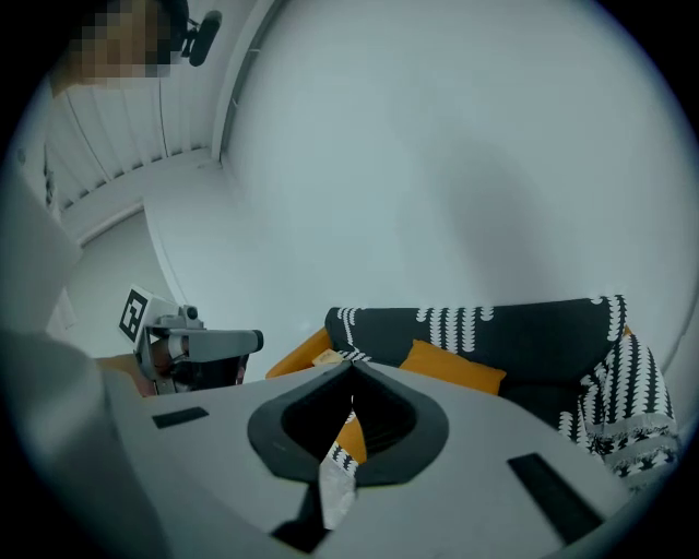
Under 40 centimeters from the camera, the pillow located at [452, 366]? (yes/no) no
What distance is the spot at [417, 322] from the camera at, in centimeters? around 68 centimeters
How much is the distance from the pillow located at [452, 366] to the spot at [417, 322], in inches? around 9 inches
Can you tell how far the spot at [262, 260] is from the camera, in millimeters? around 1455 millimeters
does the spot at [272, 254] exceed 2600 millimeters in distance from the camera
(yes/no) no
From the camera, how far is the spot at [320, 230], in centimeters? around 89 centimeters
